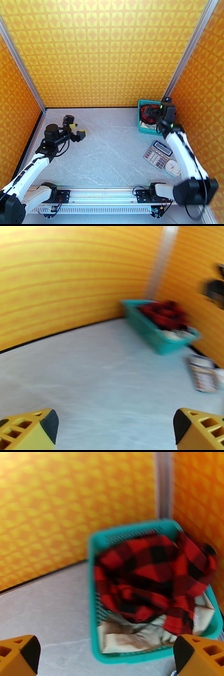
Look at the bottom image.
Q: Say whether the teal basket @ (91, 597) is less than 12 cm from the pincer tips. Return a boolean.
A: false
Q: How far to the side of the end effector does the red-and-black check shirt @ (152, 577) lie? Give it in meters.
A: right 0.100 m
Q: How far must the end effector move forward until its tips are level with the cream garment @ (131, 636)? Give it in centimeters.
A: about 12.0 cm
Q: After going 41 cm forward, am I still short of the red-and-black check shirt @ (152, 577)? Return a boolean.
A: false
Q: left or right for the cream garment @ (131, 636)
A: right
